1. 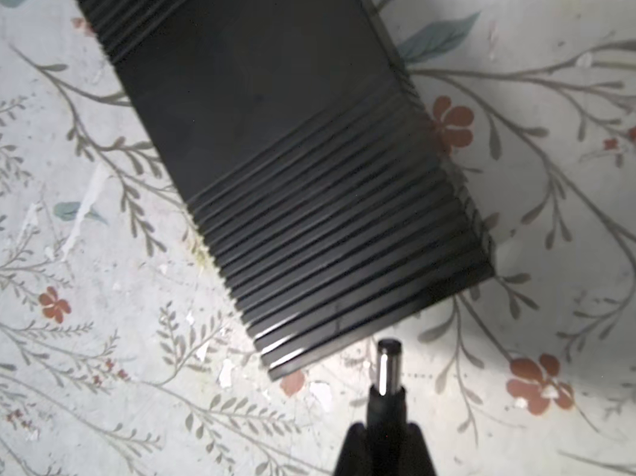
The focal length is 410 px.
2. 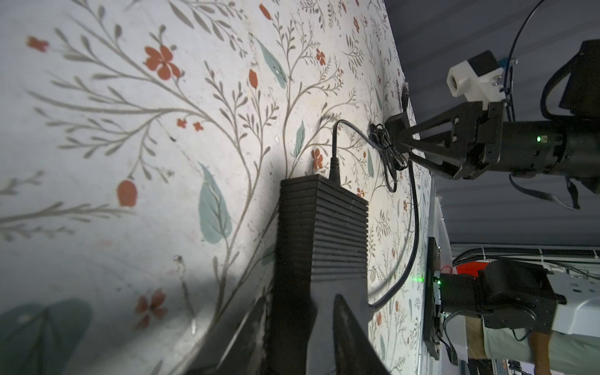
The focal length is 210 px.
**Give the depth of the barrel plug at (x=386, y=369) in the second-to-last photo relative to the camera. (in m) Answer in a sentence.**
Seen from the camera, the barrel plug at (x=386, y=369) in the second-to-last photo lies at a depth of 0.086 m.

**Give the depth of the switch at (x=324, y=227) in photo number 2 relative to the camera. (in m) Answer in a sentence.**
Judging by eye, the switch at (x=324, y=227) in photo number 2 is 0.110 m from the camera.

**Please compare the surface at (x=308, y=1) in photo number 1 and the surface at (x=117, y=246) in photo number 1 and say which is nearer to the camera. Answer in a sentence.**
In the depth comparison of the surface at (x=308, y=1) in photo number 1 and the surface at (x=117, y=246) in photo number 1, the closer one is the surface at (x=308, y=1) in photo number 1.

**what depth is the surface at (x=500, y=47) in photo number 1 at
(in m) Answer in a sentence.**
Measured from the camera, the surface at (x=500, y=47) in photo number 1 is 0.099 m away.

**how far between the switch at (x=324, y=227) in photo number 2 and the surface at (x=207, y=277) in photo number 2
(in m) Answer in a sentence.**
The segment joining the switch at (x=324, y=227) in photo number 2 and the surface at (x=207, y=277) in photo number 2 has a length of 0.058 m.

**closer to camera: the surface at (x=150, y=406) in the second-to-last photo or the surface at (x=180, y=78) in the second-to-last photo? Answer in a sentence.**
Weighing the surface at (x=150, y=406) in the second-to-last photo against the surface at (x=180, y=78) in the second-to-last photo for camera distance, the nearer is the surface at (x=180, y=78) in the second-to-last photo.

